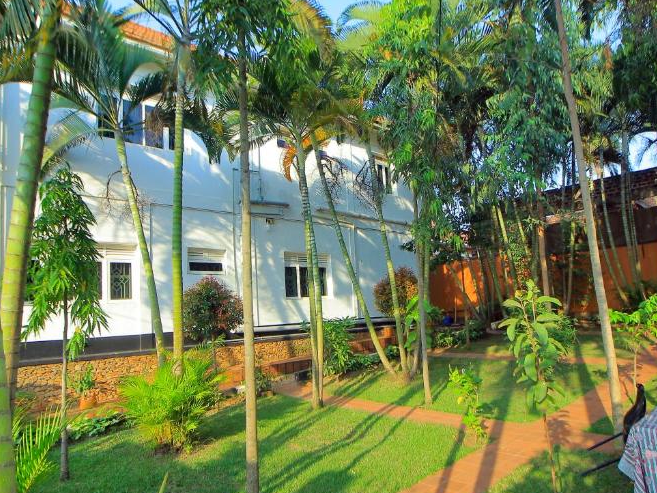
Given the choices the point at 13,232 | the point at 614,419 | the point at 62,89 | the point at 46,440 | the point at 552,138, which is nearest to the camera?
the point at 13,232

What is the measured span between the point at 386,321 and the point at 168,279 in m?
8.42

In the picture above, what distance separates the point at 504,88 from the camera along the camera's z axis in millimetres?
10361

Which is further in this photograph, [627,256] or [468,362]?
[627,256]

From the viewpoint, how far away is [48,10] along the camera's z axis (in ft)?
9.09

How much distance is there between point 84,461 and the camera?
619 centimetres

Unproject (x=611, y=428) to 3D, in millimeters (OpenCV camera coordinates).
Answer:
(3642, 2348, 5895)

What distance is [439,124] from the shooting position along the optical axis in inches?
330

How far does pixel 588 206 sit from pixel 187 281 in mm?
9657

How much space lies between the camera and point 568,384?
343 inches

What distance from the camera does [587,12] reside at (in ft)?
25.1

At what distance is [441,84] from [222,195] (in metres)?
7.27

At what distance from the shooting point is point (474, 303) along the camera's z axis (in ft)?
59.2

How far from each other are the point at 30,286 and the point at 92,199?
238 inches

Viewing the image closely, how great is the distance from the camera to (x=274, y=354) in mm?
12382

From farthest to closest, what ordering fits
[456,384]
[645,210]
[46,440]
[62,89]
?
[645,210]
[62,89]
[456,384]
[46,440]

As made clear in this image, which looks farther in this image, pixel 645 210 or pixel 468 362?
pixel 645 210

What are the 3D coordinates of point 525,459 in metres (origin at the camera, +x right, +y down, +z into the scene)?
(2.24, 2.42, 5.18)

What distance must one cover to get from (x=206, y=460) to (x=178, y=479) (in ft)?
2.20

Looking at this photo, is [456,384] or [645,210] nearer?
[456,384]

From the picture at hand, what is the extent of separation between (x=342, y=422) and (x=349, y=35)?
726 centimetres

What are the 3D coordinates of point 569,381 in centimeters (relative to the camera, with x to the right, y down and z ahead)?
(466, 262, 892)

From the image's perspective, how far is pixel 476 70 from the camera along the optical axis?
10156 mm
